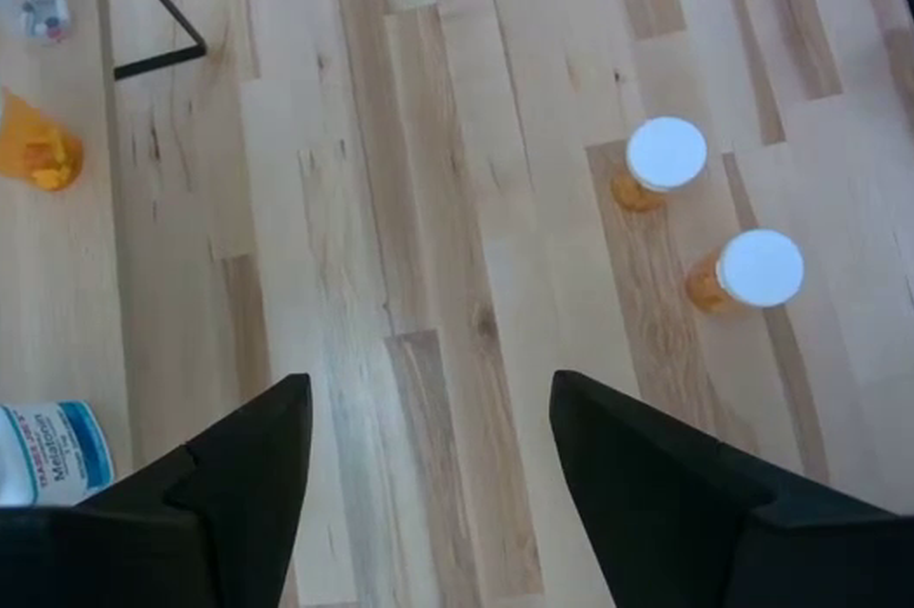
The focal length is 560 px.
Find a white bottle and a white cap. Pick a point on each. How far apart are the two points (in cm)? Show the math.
White bottle: pixel (19, 457), depth ≈ 23.2 cm
White cap: pixel (761, 266), depth ≈ 32.2 cm
Gap across the image ≈ 38.0 cm
Depth gap = 32.2 − 23.2 = 9.0 cm
Straight-line distance = √(gap across the image² + depth gap²) = √(38.0² + 9.0²) = 39.1 cm
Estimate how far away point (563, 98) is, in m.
0.428
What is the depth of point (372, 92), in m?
0.456
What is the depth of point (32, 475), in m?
0.235
